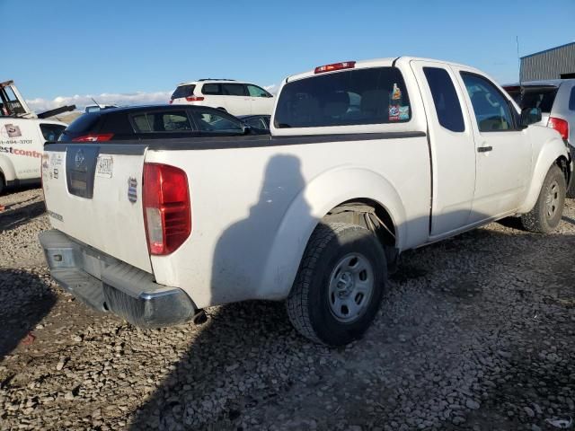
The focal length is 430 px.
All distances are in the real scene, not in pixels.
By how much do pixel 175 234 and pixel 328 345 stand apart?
4.34 ft

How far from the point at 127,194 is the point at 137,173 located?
157mm

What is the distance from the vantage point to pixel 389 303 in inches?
138

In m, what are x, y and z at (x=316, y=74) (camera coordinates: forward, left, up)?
(4.13, -0.28, 1.36)

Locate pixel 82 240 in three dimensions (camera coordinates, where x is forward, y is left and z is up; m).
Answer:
(2.84, 1.35, -0.16)

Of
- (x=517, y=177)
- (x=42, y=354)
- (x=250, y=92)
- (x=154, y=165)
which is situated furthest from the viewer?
(x=250, y=92)

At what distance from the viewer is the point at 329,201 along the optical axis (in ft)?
8.61

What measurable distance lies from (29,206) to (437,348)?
26.7 feet

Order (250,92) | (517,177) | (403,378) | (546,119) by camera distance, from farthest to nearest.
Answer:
(250,92) → (546,119) → (517,177) → (403,378)

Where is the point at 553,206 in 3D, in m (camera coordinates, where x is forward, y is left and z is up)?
(5.18, -3.21, 0.10)

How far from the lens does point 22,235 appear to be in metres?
6.20

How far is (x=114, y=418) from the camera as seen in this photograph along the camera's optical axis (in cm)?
234

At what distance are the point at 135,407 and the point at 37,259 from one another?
11.2 feet

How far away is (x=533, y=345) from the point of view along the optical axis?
9.35 ft

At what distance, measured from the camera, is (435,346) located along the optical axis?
289 centimetres

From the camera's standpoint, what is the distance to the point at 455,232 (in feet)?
12.4

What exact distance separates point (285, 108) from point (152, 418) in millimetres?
3149

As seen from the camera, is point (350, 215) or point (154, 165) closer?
point (154, 165)

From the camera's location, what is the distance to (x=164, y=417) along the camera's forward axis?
2332mm

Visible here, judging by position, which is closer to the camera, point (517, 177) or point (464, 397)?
point (464, 397)

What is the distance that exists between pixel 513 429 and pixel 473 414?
7.6 inches

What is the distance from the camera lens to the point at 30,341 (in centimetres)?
321
